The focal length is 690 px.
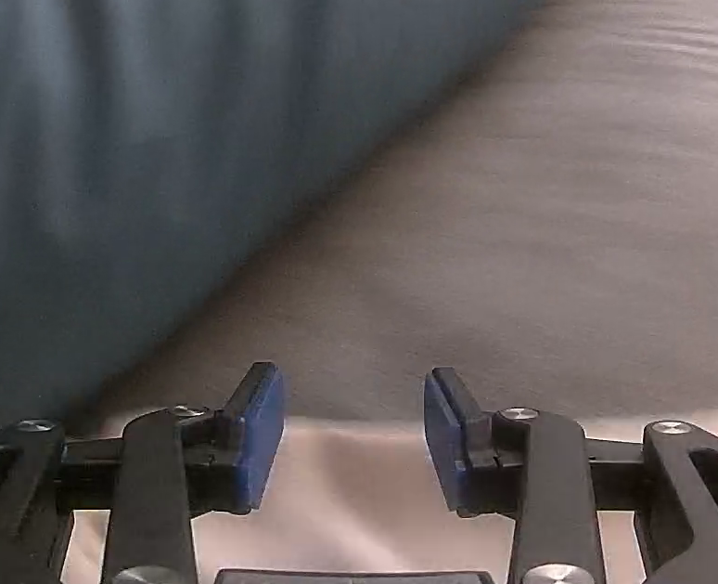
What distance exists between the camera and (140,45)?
0.765 ft

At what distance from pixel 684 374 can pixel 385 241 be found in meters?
0.144

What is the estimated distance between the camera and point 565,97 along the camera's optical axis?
15.01 inches

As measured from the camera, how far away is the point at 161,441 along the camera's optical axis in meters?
0.098

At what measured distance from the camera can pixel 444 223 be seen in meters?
0.314

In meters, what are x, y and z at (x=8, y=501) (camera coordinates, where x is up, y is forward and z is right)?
(-0.027, 0.075, -0.042)

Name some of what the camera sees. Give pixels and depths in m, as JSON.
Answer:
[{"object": "grey sheet", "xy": [674, 185], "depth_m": 0.305}]

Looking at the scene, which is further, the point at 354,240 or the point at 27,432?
the point at 354,240

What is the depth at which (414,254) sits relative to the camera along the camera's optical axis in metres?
0.303

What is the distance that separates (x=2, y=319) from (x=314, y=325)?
12.3 centimetres

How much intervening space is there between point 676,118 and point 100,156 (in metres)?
0.295

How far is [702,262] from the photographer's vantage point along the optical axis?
26.6 cm

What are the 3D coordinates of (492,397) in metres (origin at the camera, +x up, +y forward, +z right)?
(-0.037, 0.239, 0.046)

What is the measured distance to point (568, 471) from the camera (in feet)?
0.297

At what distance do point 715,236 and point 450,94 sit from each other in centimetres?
19.0

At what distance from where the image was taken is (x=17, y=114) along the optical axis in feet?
0.653

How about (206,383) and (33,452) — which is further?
(206,383)

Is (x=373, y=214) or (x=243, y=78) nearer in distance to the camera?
(x=243, y=78)
